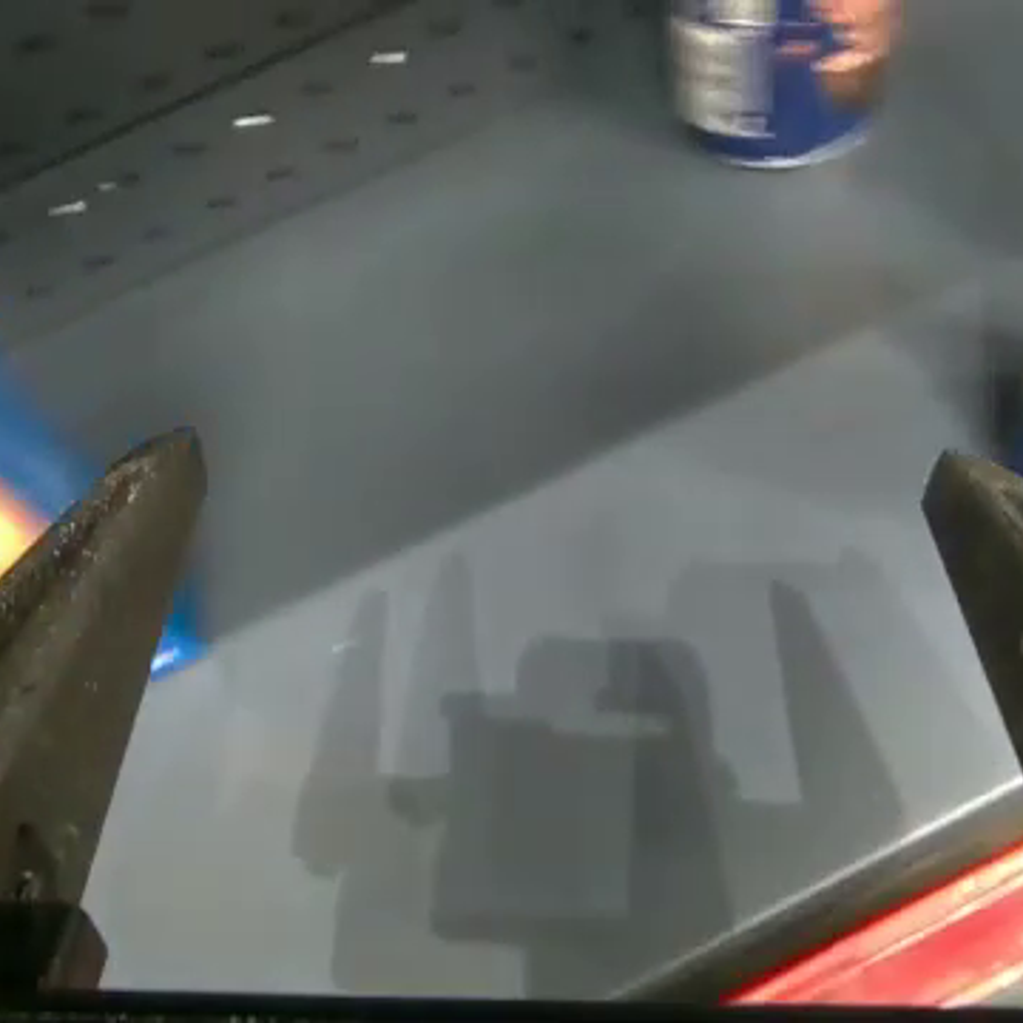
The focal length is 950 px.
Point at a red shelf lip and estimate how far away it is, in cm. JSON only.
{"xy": [987, 933], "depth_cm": 20.3}
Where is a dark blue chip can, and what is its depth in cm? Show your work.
Location: (780, 58)
Edge pixels: (677, 83), (879, 83)
Size in pixels = 879 − 677 = 202 px
Real size ≈ 6.4 cm
Depth = focal length × real size ÷ size in pixels = 950 × 6.4 ÷ 202 = 30.1 cm
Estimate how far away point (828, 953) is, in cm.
19.7
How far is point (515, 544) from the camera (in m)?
0.27
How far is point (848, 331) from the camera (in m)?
0.28
